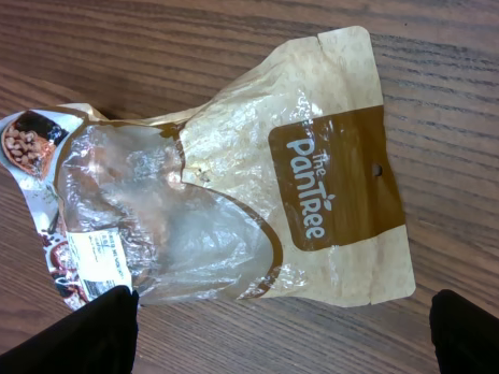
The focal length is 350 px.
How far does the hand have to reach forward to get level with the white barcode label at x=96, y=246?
9.5 cm
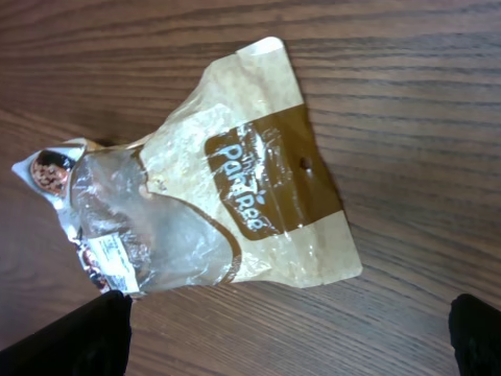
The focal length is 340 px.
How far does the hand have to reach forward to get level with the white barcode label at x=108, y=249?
13.5 cm
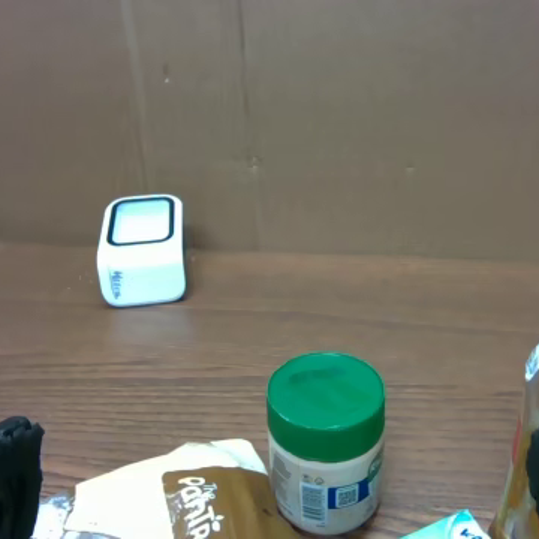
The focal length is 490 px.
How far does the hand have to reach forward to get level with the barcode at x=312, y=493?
10.8 cm
